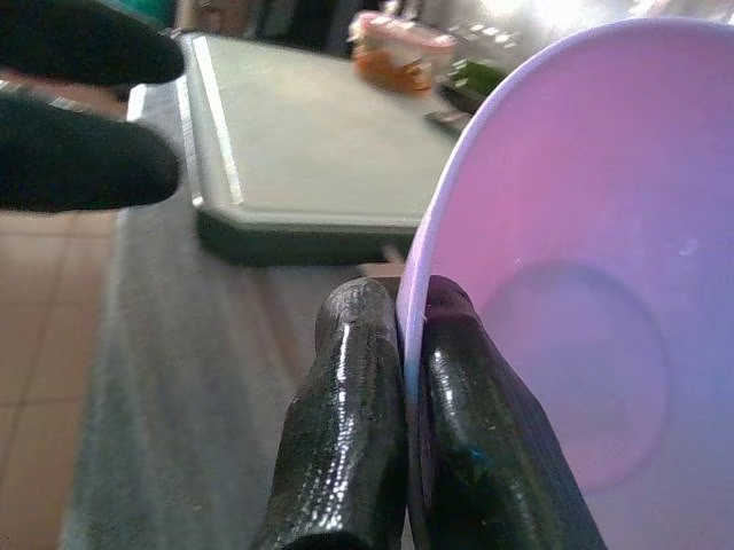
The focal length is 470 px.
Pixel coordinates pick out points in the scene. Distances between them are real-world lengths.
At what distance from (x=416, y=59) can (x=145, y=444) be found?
0.440 meters

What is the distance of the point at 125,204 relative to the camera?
0.347ft

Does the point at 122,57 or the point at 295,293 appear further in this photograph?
the point at 295,293

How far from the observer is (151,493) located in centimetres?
13.5

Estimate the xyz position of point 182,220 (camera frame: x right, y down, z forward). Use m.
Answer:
(-0.094, -0.025, 0.239)

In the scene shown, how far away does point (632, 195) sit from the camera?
0.134 m

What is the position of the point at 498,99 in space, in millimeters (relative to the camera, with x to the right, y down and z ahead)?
(22, -28, 76)

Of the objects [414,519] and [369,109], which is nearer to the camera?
[414,519]

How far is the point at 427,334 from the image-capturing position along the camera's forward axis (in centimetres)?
7.1

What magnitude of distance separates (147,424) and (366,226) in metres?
0.140

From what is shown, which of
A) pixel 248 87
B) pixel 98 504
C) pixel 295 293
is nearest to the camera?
pixel 98 504

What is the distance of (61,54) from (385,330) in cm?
14.5

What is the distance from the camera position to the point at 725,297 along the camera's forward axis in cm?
13.8

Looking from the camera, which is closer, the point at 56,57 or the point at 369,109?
the point at 56,57

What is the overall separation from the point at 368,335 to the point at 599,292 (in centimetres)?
10.2

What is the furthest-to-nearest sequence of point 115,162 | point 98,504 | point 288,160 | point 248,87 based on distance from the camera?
point 248,87 → point 288,160 → point 98,504 → point 115,162

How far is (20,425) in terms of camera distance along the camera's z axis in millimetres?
831

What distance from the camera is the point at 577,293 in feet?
0.461

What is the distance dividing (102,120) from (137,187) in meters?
0.015

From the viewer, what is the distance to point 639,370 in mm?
142

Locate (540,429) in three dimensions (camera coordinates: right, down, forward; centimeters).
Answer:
(2.3, 2.1, 6.0)

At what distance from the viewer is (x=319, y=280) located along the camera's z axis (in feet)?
0.753

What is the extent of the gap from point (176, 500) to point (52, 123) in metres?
0.106
